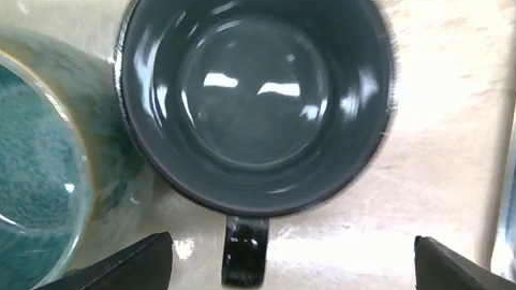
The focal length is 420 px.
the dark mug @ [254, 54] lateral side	left
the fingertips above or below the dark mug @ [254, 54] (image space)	below
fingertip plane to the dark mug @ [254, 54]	9.9 cm
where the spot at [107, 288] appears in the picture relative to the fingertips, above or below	below
